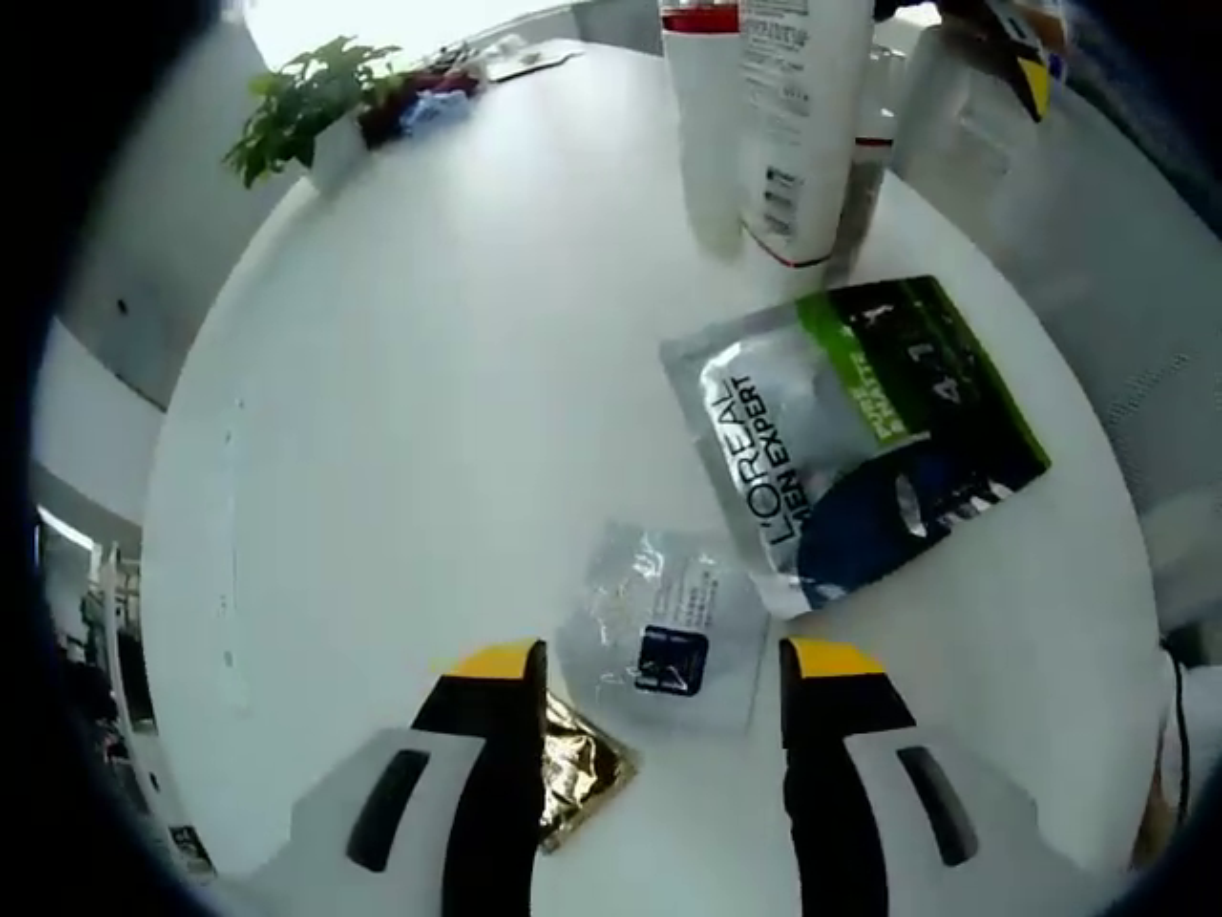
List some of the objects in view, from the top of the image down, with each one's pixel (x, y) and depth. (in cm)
L'Oreal face mask packet: [841, 434], 13.9 cm
gold foil packet: [583, 767], 11.4 cm

